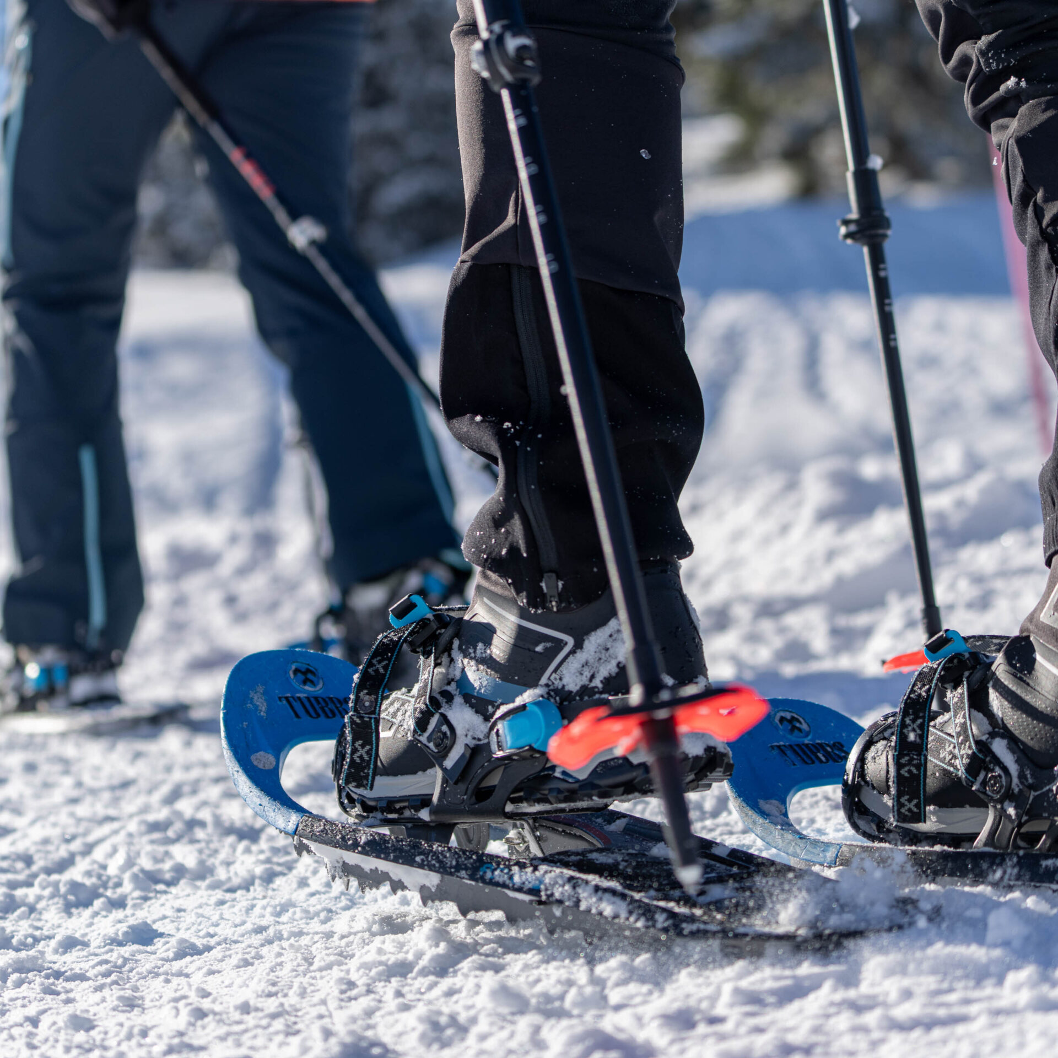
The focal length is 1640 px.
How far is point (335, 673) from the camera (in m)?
1.455
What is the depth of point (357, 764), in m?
1.247
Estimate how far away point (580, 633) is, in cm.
117.2
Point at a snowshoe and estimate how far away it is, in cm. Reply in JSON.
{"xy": [528, 847], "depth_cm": 126.3}
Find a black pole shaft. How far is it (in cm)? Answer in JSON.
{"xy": [272, 200], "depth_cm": 194.2}
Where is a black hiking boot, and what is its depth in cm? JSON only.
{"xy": [509, 710], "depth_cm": 116.2}
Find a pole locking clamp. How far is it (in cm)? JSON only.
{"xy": [506, 57], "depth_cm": 106.3}
